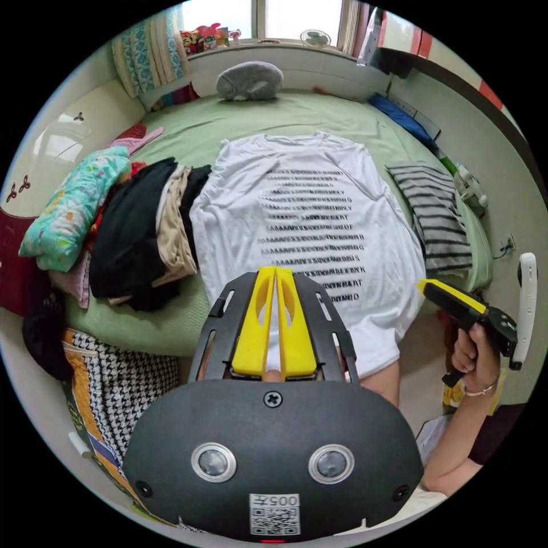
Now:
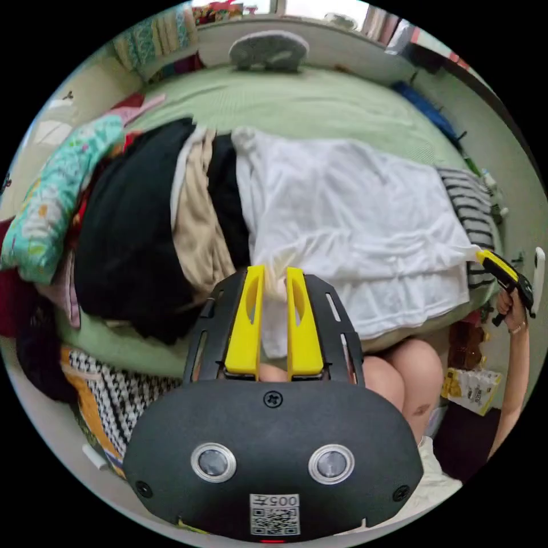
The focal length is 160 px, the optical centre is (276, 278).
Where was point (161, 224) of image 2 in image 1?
[150, 228]
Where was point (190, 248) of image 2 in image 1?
[165, 242]
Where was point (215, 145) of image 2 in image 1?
[190, 178]
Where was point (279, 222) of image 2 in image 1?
[227, 227]
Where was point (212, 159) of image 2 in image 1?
[186, 188]
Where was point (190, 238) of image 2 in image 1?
[166, 236]
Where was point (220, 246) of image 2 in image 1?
[184, 242]
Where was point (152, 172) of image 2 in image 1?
[147, 198]
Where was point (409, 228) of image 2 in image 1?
[346, 222]
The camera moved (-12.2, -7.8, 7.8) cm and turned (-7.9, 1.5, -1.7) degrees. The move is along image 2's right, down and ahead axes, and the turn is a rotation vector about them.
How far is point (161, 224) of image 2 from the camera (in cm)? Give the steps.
Same point in image 1: (150, 228)
Lens distortion: too large to triangulate
Estimated depth ~ 14.9 cm
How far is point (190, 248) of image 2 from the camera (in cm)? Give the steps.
Same point in image 1: (165, 242)
Lens distortion: too large to triangulate
Estimated depth ~ 17.2 cm
